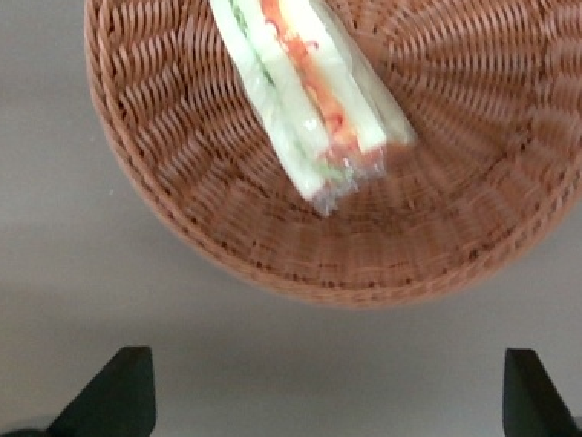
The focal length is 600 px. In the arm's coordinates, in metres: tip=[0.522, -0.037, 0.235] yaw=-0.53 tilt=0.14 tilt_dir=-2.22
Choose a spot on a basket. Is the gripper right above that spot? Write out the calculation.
Basket: at (542, 143)
Spot straight below the gripper: (362, 136)
Gap right in the image ≈ 0.108 m
Gap up in the image ≈ 0.003 m
Image right, in the arm's axes = (cos(yaw), sin(yaw)) = (cos(-0.53), sin(-0.53)) = (0.863, -0.506)
Image up, in the arm's axes = (-sin(yaw), cos(yaw)) = (0.506, 0.863)
Move = gap right · image right + gap up · image up = 0.108 · (0.863, -0.506) + 0.003 · (0.506, 0.863) = (0.095, -0.052) m
Target = tip + move = (0.522, -0.037) + (0.095, -0.052) = (0.617, -0.089) m
Length of the move = √(0.095² + (-0.052)²) = 0.108 m
Lined up (within 0.02 m)? 0.108 ≥ 0.02, so no
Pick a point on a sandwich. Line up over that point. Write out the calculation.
Sandwich: at (305, 74)
Spot straight below the gripper: (362, 136)
Gap right in the image ≈ -0.023 m
Gap up in the image ≈ 0.056 m
Image right, in the arm's axes = (cos(yaw), sin(yaw)) = (cos(-0.53), sin(-0.53)) = (0.863, -0.506)
Image up, in the arm's axes = (-sin(yaw), cos(yaw)) = (0.506, 0.863)
Move = gap right · image right + gap up · image up = -0.023 · (0.863, -0.506) + 0.056 · (0.506, 0.863) = (0.008, 0.060) m
Target = tip + move = (0.522, -0.037) + (0.008, 0.060) = (0.530, 0.023) m
Length of the move = √(0.008² + 0.060²) = 0.061 m
Lined up before moving (within 0.02 m)? 0.061 ≥ 0.02, so no
